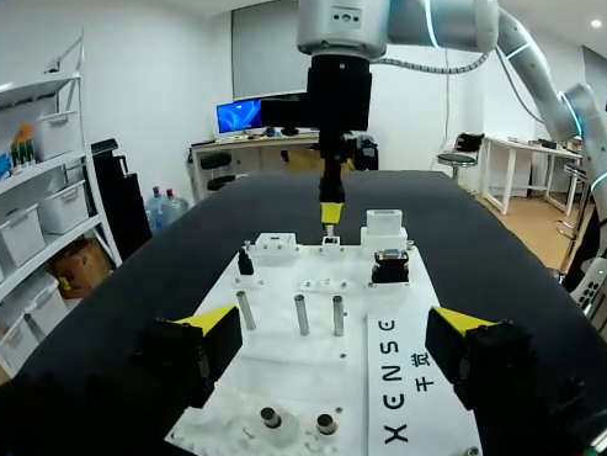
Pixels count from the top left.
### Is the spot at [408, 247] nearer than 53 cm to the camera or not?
Yes

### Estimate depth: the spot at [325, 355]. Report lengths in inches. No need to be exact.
Depth: 8 in.

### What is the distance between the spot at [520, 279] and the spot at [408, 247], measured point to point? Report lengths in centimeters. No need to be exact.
My estimate is 16 cm.

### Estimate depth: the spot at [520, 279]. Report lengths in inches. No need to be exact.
Estimated at 9 in.

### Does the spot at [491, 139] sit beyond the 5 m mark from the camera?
No

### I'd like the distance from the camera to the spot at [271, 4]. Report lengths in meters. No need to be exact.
Roughly 2.37 m from the viewpoint.

